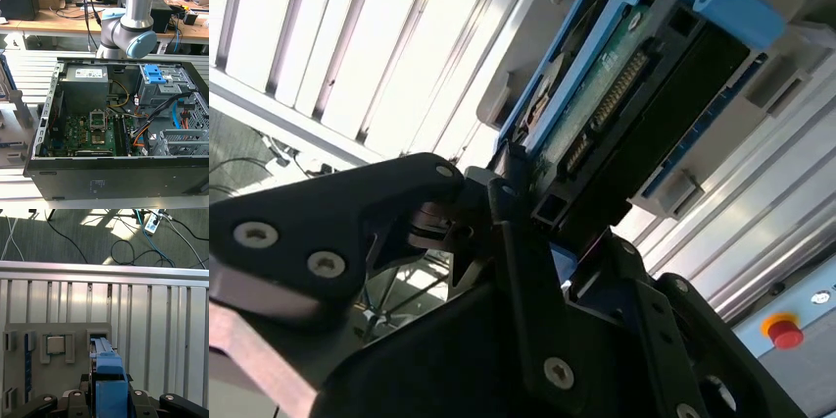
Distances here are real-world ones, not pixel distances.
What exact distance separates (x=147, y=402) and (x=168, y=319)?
0.28m

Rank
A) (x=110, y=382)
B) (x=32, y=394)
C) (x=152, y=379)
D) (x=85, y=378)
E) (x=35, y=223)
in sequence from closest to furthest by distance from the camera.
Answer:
(x=110, y=382), (x=85, y=378), (x=32, y=394), (x=152, y=379), (x=35, y=223)

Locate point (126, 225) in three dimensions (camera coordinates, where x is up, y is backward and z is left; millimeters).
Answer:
(615, -1216, -149)

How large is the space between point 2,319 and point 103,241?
1030 millimetres

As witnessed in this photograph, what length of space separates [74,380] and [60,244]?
1.07 m

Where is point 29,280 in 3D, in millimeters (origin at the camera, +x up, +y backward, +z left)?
(65, -338, 150)

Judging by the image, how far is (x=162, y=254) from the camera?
1.24 m

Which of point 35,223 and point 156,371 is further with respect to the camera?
point 35,223

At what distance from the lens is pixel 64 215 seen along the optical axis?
1186 millimetres

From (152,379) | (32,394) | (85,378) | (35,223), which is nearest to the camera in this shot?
(85,378)

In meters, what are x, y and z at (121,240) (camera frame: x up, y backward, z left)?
(0.510, -1.212, -0.121)

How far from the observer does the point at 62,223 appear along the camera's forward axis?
3.882 ft

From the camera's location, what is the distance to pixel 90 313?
1.130 ft

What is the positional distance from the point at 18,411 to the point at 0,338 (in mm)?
286

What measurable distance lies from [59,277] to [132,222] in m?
1.08

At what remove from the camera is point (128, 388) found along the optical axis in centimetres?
12.2

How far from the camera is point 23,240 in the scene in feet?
3.81

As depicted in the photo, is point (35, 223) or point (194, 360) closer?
point (194, 360)

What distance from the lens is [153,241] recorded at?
48.45 inches

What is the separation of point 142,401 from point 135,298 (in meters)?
0.27

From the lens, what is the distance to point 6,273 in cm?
33.2

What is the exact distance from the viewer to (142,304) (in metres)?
0.35
